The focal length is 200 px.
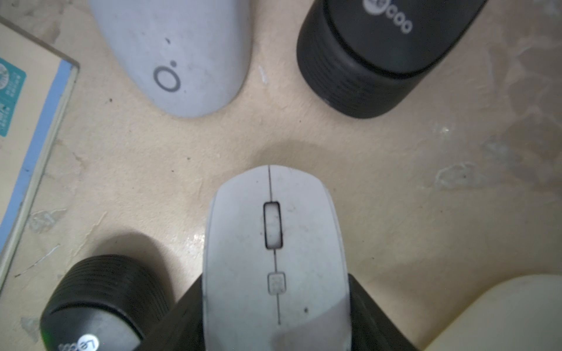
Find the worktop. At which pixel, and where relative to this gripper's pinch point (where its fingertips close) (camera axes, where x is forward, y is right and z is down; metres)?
[395,182], offset (0.013, 0.064, -0.046)

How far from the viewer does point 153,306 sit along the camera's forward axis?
0.350 feet

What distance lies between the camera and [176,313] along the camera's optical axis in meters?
0.07

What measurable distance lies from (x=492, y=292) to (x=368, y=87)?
0.13 m

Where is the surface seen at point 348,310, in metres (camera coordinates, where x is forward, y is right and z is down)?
(0.071, 0.025, 0.046)

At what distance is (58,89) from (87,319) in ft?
0.39

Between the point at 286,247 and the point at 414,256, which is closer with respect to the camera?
the point at 286,247

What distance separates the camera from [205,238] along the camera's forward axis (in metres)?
0.08

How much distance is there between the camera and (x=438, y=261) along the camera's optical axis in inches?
4.35

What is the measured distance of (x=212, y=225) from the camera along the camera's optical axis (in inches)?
3.07

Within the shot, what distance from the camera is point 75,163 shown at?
0.12 meters

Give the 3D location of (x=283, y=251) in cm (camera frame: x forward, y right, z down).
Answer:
(7.5, 0.2, 2.8)

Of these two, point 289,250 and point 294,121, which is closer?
point 289,250

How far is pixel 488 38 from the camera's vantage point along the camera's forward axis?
0.10 m

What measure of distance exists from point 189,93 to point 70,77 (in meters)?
0.08

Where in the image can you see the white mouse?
(274,230)

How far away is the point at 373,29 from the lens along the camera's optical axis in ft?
0.24

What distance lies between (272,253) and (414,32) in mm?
95
